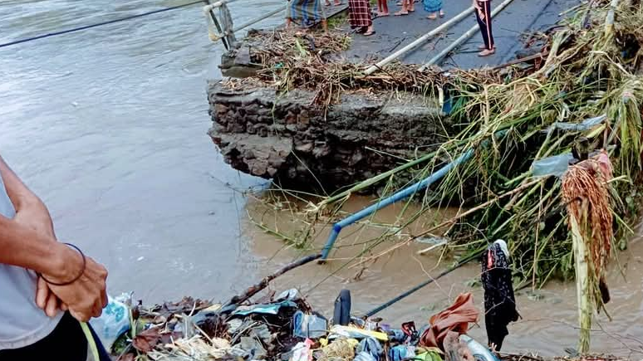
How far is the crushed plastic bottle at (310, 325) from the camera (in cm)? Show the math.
Endpoints: (292, 324), (327, 324)
True size ≈ 22.2 cm
Size in the image = 327 - 292 = 35 px
Focal length ≈ 640 px
Distance = focal length * true size / size in the image = 640 * 22.2 / 35 = 405.9 cm
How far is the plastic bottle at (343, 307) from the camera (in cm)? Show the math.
Endpoints: (345, 289), (341, 325)
True size ≈ 23.2 cm
Size in the image = sqrt((345 - 341)^2 + (325 - 289)^2) = 36 px
Distance = focal length * true size / size in the image = 640 * 23.2 / 36 = 412.4 cm
